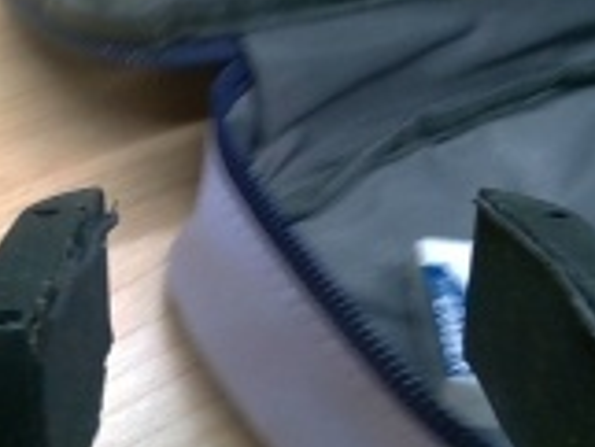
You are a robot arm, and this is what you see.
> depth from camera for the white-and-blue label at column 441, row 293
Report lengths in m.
0.181 meters
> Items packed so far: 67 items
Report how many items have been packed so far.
So far, 67 items have been packed.
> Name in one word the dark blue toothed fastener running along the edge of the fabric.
Zipper
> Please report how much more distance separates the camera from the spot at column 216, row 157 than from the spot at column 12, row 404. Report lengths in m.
0.101 meters
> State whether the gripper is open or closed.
It is open.
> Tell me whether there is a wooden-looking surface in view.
Yes, a light wooden-looking surface is in view.
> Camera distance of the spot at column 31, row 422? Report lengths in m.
0.071 meters
